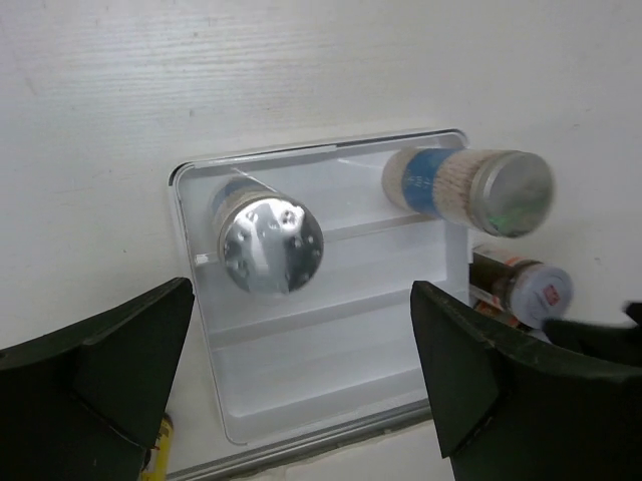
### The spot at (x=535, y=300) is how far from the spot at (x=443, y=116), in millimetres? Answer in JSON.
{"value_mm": 199}

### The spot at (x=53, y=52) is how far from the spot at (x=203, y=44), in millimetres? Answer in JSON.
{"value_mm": 113}

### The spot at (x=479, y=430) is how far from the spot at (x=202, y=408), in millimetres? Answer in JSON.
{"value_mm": 370}

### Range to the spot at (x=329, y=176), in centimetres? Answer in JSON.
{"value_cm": 37.4}

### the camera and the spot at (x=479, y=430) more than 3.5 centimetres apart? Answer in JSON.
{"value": true}

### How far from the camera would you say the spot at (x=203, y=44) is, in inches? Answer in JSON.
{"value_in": 12.9}

